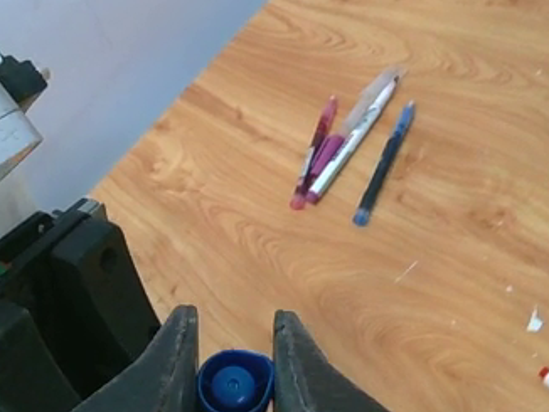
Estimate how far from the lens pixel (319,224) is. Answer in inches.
20.7 inches
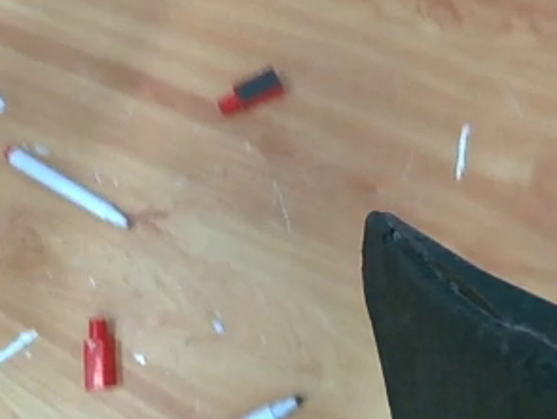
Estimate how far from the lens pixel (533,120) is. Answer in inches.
14.4 inches
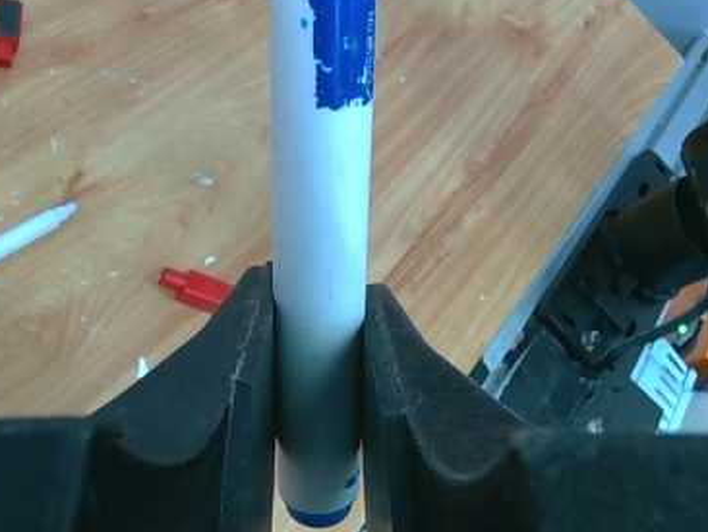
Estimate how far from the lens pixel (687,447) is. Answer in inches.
1.4 inches
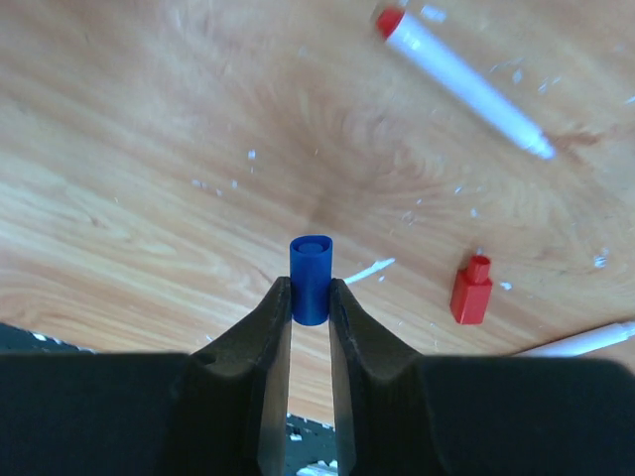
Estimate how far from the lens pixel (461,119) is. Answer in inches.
5.6 inches
